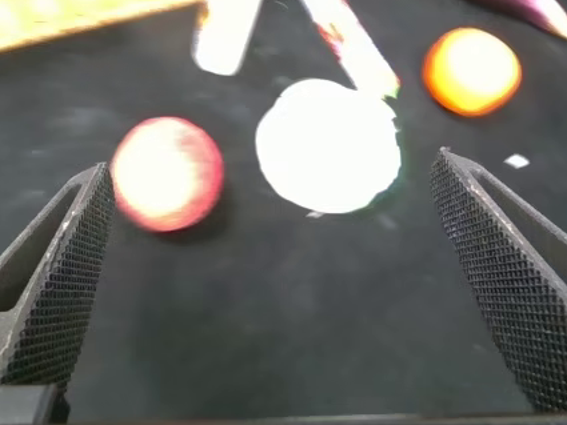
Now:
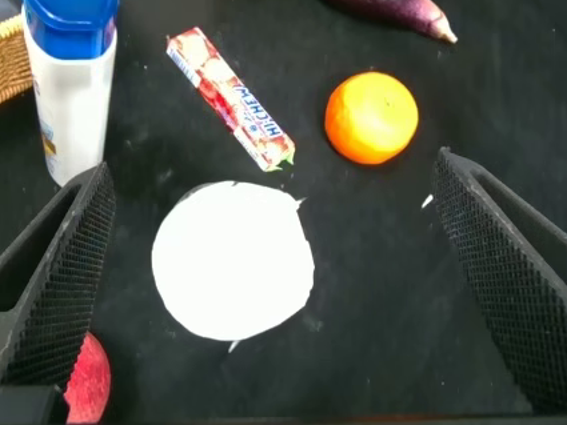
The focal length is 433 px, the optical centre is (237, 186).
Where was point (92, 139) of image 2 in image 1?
[242, 8]
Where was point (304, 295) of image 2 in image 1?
[384, 179]
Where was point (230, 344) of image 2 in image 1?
[309, 212]
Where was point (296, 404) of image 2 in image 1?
[359, 278]
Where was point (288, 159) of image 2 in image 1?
[392, 93]
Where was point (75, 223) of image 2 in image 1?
on the gripper
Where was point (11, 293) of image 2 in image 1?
on the gripper
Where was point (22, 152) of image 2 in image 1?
[179, 39]
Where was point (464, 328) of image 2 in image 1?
hidden
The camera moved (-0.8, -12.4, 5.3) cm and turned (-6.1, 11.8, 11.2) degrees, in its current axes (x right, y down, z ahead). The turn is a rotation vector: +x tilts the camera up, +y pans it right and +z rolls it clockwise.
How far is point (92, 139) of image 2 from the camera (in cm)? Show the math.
Match in image 1: (242, 8)
Lens distortion: small
With the camera's turn undone = (242, 8) rotated by (6.1, -11.8, -11.2) degrees = (107, -43)
Disparity in y = -43 - 139 = -182 px
Pixels from centre = -43 - 186 = -229 px
Depth = (focal length * move down - pixels from centre * move ahead) / disparity = (433 * (-12.4) - (-229) * 5.3) / (-182) = (-5369.2 - (-1213.7)) / (-182) = -4155.5 / (-182) = 22.8 cm
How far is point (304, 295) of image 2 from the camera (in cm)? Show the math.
Match in image 1: (384, 179)
Lens distortion: small
With the camera's turn undone = (384, 179) rotated by (6.1, -11.8, -11.2) degrees = (283, 115)
Disparity in y = 115 - 295 = -180 px
Pixels from centre = 115 - 186 = -71 px
Depth = (focal length * move down - pixels from centre * move ahead) / disparity = (433 * (-12.4) - (-71) * 5.3) / (-180) = (-5369.2 - (-376.3)) / (-180) = -4992.9 / (-180) = 27.7 cm
